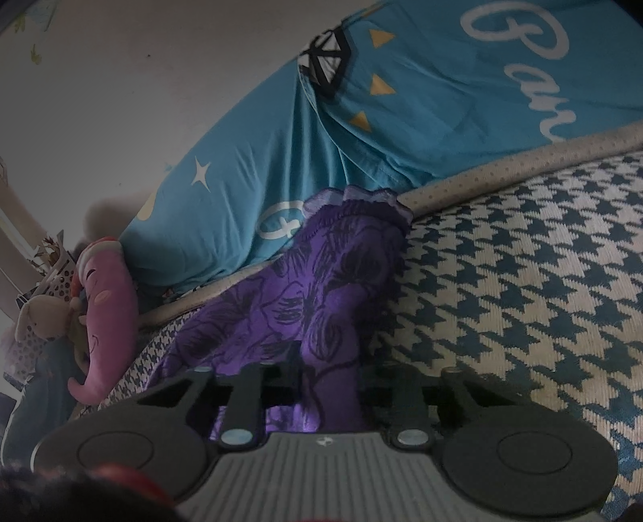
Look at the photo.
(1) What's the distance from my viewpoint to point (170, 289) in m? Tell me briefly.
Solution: Estimated at 0.506 meters.
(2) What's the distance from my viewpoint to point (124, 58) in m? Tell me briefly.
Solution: Close to 0.298 meters.
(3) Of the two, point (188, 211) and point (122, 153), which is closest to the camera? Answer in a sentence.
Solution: Point (188, 211) is nearer the lens.
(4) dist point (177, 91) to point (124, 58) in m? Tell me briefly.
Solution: Approximately 0.135 meters.
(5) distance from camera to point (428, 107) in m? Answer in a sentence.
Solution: That's 0.197 meters.
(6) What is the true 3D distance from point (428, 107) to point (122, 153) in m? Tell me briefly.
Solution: About 0.551 meters apart.
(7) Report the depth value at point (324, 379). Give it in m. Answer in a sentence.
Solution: The depth is 0.103 meters.
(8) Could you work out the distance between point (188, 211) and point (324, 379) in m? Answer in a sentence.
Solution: They're about 0.350 meters apart.
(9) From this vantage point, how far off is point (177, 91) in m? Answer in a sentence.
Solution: The camera is 0.341 meters from point (177, 91).
